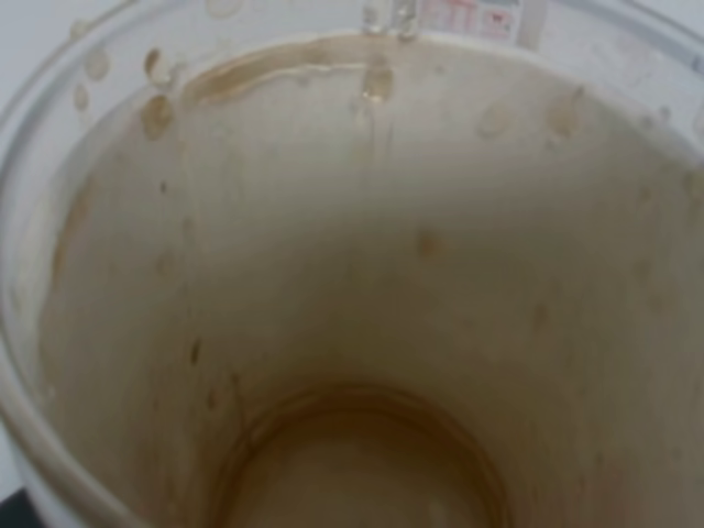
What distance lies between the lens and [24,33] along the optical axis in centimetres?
28.7
